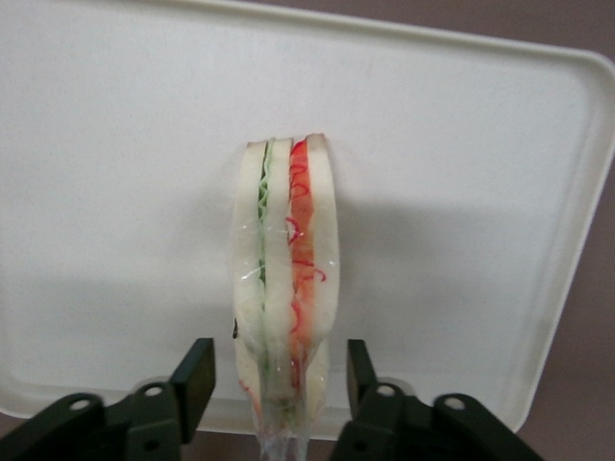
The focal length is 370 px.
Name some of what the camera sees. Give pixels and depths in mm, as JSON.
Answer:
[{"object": "tray", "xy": [115, 192], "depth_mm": 222}]

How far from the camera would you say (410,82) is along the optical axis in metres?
0.21

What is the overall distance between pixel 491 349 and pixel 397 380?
0.228 ft

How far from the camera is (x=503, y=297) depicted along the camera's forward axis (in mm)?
248

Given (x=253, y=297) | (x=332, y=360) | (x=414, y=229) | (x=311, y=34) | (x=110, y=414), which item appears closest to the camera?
(x=110, y=414)

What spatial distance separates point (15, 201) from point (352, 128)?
20.4cm

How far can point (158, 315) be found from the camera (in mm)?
245

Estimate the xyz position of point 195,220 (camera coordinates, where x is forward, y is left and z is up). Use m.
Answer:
(0.228, 0.070, 0.009)

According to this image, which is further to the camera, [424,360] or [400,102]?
[424,360]

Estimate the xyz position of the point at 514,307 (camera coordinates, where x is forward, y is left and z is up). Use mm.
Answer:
(251, -138, -49)

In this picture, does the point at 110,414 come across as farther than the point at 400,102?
No

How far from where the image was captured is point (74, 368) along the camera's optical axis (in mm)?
254

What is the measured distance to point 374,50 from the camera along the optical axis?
20.4 centimetres

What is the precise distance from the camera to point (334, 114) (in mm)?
213

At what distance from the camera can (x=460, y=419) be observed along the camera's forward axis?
0.323ft

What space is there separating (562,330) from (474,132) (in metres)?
0.15

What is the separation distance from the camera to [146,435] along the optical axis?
8.8 centimetres

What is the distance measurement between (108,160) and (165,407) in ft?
0.54
